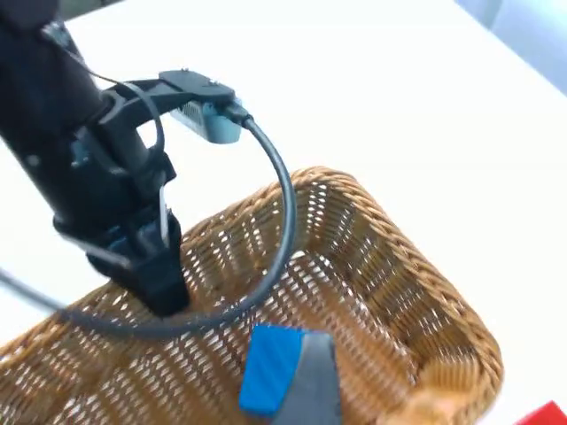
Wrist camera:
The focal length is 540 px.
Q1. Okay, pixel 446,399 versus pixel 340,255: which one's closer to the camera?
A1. Pixel 446,399.

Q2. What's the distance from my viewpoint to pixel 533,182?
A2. About 20.7 inches.

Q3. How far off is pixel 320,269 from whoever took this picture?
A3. About 18.0 inches.

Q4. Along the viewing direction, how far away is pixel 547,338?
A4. About 17.4 inches.

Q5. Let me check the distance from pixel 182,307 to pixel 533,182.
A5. About 14.5 inches.

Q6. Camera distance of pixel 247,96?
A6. About 22.6 inches.

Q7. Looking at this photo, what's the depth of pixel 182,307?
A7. About 13.7 inches.

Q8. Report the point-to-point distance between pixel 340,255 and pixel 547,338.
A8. About 7.1 inches.

